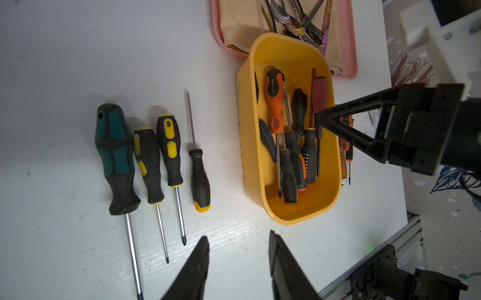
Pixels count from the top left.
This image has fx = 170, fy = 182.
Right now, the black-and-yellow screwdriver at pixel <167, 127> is 14.8 cm from the gripper tips.
